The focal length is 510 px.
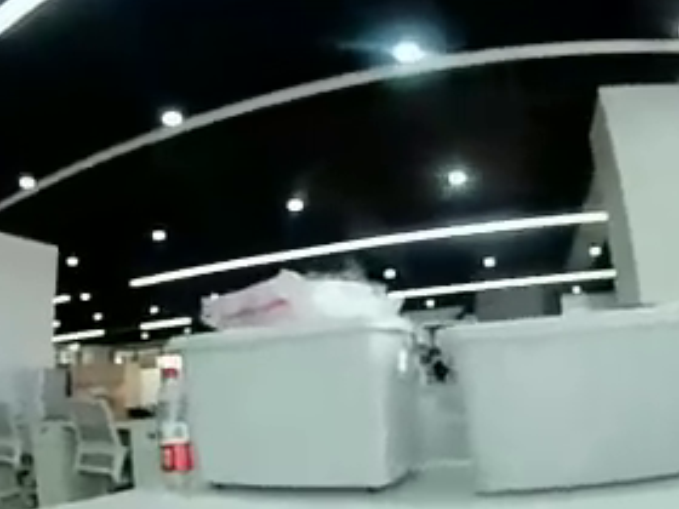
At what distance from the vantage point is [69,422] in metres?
3.083

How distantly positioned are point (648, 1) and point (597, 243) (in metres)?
3.361

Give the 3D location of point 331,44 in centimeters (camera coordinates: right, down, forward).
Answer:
(-7.2, -124.3, 285.7)

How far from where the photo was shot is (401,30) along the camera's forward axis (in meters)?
2.730

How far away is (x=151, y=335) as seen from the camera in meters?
5.692

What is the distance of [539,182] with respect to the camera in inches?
172.43

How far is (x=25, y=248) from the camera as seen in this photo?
4521mm

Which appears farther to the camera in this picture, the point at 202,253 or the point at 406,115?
the point at 202,253

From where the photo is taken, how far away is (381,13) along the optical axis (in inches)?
102.64

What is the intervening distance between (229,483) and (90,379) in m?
3.623

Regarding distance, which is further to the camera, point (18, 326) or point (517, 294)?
point (517, 294)

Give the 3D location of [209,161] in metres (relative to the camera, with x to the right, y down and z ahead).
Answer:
(-1.069, -0.785, 4.101)

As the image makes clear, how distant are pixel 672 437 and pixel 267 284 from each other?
2.149 feet

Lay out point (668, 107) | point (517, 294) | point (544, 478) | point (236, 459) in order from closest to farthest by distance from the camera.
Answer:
point (544, 478) < point (236, 459) < point (668, 107) < point (517, 294)

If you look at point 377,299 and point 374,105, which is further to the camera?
point 374,105

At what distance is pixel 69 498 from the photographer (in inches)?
115.16

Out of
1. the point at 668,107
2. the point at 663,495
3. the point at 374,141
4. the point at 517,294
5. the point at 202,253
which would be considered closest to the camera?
the point at 663,495

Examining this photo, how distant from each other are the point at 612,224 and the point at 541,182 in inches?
62.31

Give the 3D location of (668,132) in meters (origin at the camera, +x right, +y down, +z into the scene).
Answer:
(1.845, -0.779, 2.463)

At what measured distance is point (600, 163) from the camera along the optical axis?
297.6cm

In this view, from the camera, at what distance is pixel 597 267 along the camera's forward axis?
506.0 centimetres

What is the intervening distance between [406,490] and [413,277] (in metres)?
4.773

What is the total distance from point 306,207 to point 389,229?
0.933 meters
